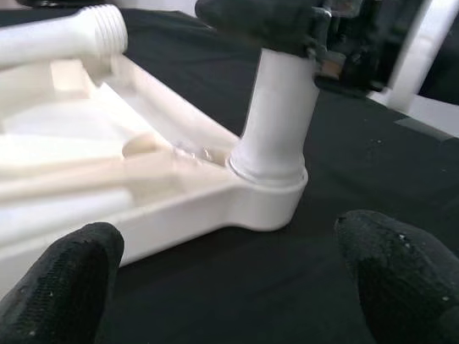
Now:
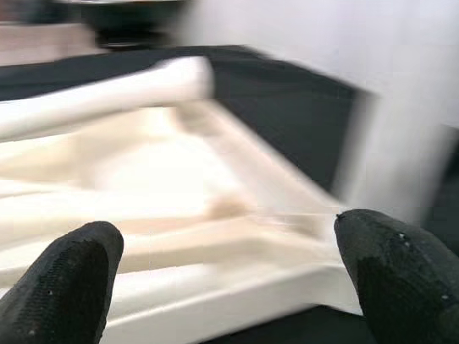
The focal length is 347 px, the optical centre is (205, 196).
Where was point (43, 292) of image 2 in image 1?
on the gripper
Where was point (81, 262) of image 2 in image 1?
on the gripper
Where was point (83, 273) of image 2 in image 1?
on the gripper
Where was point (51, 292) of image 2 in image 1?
on the gripper
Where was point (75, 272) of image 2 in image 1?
on the gripper
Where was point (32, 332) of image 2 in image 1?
on the gripper
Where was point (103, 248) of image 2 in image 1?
on the gripper
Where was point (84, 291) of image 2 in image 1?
on the gripper
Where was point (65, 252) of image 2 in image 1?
on the gripper
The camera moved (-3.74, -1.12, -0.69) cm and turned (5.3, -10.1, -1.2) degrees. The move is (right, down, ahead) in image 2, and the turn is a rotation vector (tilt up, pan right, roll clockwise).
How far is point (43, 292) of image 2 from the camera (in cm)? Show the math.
Same point in image 1: it moves with the camera, so can't triangulate
Estimated depth ~ 6.4 cm
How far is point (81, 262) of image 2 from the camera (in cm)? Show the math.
Same point in image 1: it moves with the camera, so can't triangulate
Estimated depth ~ 7.4 cm
